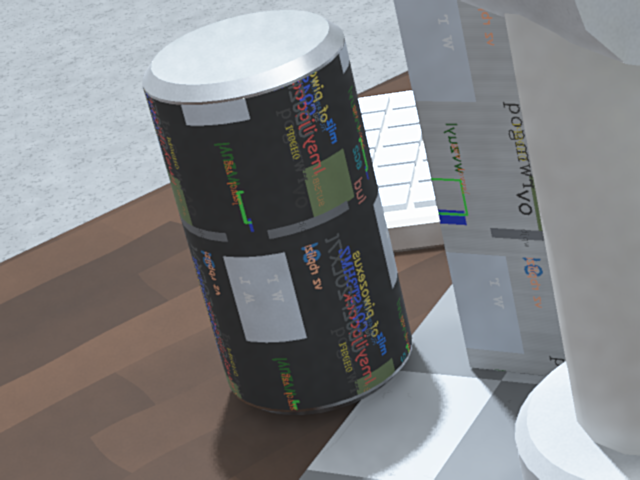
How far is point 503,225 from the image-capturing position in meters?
0.53

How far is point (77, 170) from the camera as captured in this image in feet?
10.46

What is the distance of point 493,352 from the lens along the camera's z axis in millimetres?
553

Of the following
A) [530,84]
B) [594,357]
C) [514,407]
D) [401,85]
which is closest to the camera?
[530,84]

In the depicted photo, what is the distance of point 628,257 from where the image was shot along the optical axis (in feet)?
1.35

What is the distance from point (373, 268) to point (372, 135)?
0.18m

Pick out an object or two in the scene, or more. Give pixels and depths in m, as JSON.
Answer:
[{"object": "can", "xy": [281, 209], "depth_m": 0.519}]

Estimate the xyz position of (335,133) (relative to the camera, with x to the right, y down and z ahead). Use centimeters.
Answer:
(0.5, -3.3, 52.0)

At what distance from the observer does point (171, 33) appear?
12.400ft

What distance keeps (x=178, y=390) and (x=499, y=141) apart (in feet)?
0.52

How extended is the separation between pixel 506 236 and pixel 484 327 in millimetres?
38

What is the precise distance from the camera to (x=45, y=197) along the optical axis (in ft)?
10.19

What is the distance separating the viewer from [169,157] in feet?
1.73

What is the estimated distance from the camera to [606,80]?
0.39m

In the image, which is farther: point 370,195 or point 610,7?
point 370,195

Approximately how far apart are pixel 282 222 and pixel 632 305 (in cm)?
13.8

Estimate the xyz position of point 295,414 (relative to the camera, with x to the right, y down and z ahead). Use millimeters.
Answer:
(-8, 58, 559)

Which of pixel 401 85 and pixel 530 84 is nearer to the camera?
pixel 530 84
